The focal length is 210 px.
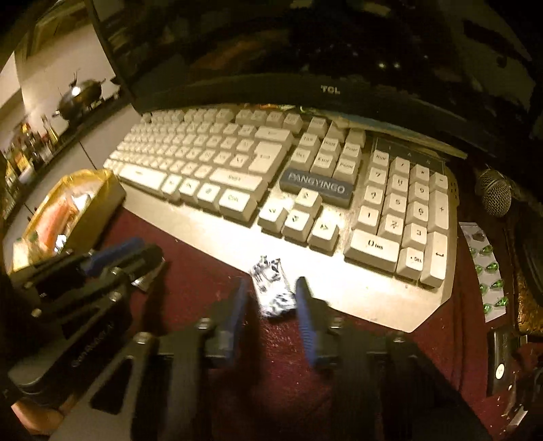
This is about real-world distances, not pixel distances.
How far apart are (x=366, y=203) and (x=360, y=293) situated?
6.1cm

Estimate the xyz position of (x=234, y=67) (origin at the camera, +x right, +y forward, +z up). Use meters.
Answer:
(-0.041, 0.179, 0.178)

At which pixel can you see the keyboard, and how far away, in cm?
(238, 176), 16.4 cm

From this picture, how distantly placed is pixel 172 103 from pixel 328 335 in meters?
0.344

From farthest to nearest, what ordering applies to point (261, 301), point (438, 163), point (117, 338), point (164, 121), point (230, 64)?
point (164, 121), point (230, 64), point (438, 163), point (261, 301), point (117, 338)

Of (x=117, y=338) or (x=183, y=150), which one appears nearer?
(x=117, y=338)

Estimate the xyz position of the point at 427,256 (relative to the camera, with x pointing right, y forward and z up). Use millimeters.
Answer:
(103, 108, -19)

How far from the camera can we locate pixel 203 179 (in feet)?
0.566

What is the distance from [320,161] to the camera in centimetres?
15.5

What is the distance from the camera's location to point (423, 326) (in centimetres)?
9.9

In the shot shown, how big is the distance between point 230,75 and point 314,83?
97 mm

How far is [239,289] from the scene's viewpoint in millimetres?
104

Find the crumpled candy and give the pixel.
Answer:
(272, 288)

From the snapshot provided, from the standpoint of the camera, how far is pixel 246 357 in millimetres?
110

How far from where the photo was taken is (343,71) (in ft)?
0.469

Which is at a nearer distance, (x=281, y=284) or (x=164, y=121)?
(x=281, y=284)

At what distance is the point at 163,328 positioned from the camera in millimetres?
124

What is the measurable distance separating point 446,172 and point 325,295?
0.156m

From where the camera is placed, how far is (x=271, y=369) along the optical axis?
104 mm
